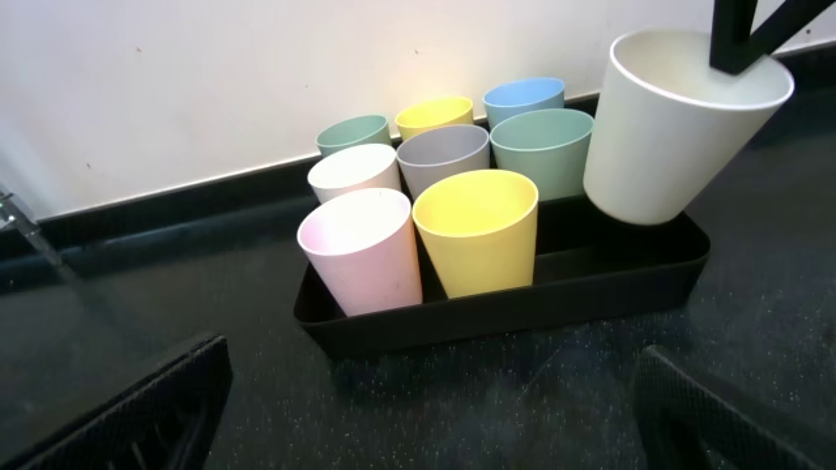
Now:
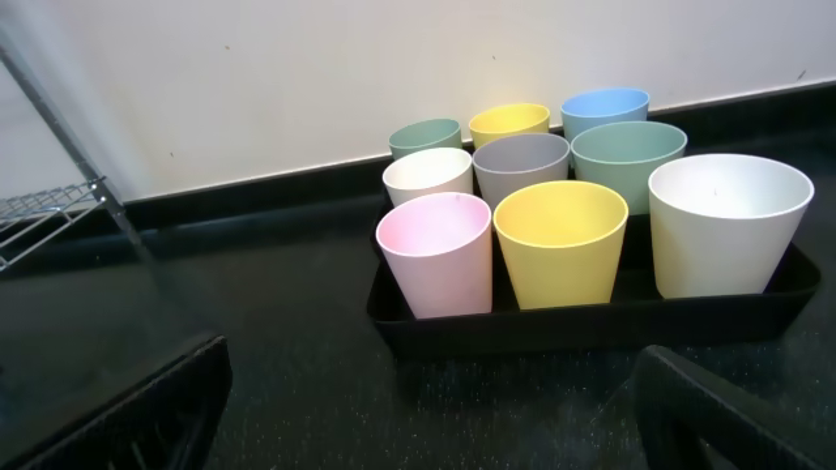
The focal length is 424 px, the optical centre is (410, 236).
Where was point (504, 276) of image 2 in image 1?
[430, 267]
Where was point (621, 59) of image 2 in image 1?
[538, 49]
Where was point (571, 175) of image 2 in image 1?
[492, 164]
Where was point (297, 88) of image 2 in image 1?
[218, 90]
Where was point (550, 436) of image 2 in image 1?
[477, 420]
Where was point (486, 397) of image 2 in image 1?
[417, 389]
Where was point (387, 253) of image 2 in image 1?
[309, 254]
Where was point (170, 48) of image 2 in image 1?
[73, 52]
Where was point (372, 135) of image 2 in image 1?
[301, 135]
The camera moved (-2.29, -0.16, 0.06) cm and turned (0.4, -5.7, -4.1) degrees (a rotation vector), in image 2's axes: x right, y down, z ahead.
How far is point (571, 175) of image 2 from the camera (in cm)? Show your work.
Same point in image 1: (492, 164)
Lens distortion: small
Without the rotation = (492, 164) rotated by (-0.4, 5.7, 4.1) degrees = (542, 173)
Parallax in x = 542 - 571 = -29 px
Pixels from centre = 542 - 410 = 132 px
Depth = (focal length × move right - pixels from centre × move ahead) / parallax = (424 × (-2.29) - 132 × 0.06) / (-29) = (-970.96 - 7.92) / (-29) = -978.88 / (-29) = 33.8 cm
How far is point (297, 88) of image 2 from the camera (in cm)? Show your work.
Same point in image 1: (218, 90)
Lens distortion: small
Without the rotation = (218, 90) rotated by (-0.4, 5.7, 4.1) degrees = (277, 87)
Parallax in x = 277 - 297 = -20 px
Pixels from centre = 277 - 410 = -133 px
Depth = (focal length × move right - pixels from centre × move ahead) / parallax = (424 × (-2.29) - (-133) × 0.06) / (-20) = (-970.96 - (-7.98)) / (-20) = -962.98 / (-20) = 48.1 cm
